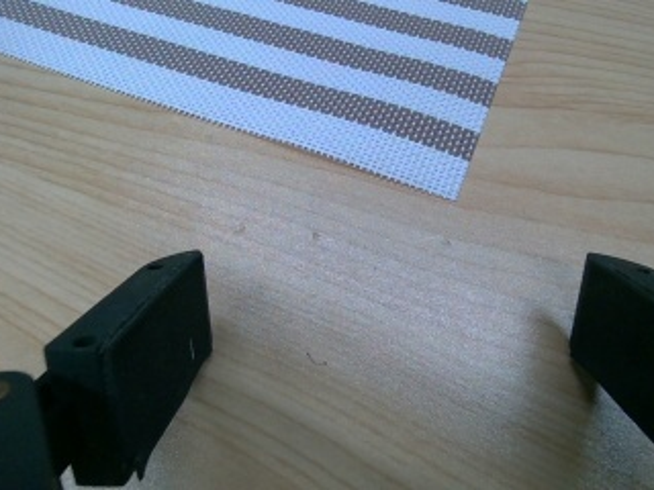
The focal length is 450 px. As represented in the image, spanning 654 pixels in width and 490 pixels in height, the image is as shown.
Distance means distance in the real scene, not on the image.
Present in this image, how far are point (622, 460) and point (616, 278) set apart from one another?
4.3 centimetres

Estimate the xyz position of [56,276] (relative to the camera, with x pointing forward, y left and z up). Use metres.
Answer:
(0.115, 0.068, -0.008)

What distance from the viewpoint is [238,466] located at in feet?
0.301

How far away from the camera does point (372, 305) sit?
107 mm

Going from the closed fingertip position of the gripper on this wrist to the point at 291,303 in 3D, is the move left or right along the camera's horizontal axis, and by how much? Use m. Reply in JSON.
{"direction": "left", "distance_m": 0.024}

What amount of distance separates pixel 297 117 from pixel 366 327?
69mm

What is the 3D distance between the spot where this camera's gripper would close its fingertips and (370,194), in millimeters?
23

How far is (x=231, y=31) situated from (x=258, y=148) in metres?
0.054

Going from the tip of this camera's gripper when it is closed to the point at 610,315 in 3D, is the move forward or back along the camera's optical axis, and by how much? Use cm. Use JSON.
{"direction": "back", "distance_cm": 3.7}

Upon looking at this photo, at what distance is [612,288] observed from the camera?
7.4 centimetres

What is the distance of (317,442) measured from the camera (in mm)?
93

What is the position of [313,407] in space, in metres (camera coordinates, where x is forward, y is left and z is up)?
(0.096, 0.003, -0.035)

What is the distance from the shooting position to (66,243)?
0.391ft

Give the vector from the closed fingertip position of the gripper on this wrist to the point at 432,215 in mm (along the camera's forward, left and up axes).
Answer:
(6, -13, 14)

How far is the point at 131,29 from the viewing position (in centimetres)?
15.9

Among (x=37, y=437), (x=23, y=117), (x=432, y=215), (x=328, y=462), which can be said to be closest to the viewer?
(x=37, y=437)

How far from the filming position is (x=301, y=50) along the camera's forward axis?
150 millimetres

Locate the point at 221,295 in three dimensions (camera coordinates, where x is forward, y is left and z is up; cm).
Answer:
(11.0, 2.5, -1.2)

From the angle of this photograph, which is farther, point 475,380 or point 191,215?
point 191,215

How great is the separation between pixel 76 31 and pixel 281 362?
140mm

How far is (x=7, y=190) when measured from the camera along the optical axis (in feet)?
0.421

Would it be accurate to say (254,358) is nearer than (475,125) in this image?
Yes

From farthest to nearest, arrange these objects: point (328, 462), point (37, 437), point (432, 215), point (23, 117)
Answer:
point (23, 117) → point (432, 215) → point (328, 462) → point (37, 437)

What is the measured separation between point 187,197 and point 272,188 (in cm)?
2.4

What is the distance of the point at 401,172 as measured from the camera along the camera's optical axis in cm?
12.4

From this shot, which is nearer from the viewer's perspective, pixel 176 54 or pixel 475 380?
pixel 475 380

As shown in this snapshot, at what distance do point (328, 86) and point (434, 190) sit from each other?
0.050 m
